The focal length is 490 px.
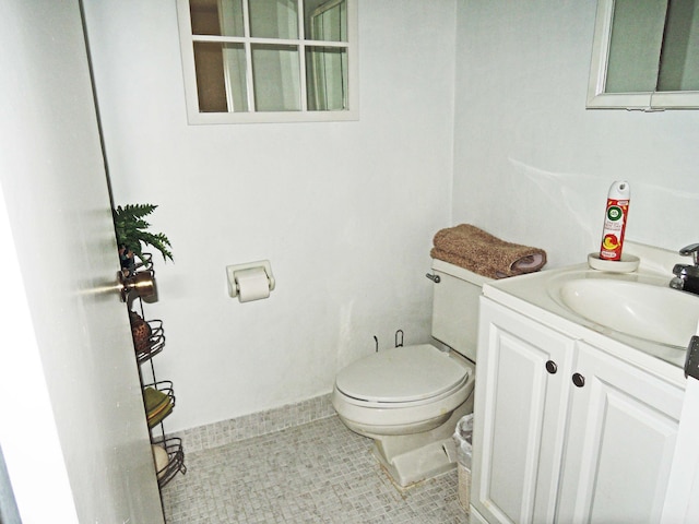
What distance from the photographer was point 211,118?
5.84 ft

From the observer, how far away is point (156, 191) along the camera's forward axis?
69.7 inches

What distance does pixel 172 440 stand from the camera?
2020mm

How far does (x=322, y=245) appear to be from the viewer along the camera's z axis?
2.09 metres

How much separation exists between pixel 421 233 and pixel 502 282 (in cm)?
88

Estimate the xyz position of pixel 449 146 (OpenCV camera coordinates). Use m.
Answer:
(0.45, -0.52, 2.21)

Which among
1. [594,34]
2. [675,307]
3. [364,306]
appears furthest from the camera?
[364,306]

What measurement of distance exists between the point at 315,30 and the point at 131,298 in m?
1.32

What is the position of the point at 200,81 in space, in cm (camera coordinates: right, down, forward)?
(-54, -65, 177)

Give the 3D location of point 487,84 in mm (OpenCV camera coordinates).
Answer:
(554, -712, 1963)

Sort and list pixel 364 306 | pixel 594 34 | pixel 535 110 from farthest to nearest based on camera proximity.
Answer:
pixel 364 306 → pixel 535 110 → pixel 594 34

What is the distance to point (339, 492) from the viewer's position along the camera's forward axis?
1.85 meters

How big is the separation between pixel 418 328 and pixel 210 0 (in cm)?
164

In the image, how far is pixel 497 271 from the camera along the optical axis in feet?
5.69

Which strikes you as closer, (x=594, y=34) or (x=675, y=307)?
(x=675, y=307)

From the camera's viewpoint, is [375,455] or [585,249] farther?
[375,455]

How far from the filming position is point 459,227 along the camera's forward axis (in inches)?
83.8

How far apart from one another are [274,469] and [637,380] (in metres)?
1.44

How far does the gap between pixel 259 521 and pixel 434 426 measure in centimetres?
71

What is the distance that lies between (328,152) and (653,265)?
48.1 inches

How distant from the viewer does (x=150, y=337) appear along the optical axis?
1.75m

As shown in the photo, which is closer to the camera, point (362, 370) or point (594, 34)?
point (594, 34)

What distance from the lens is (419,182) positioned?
2.20 meters
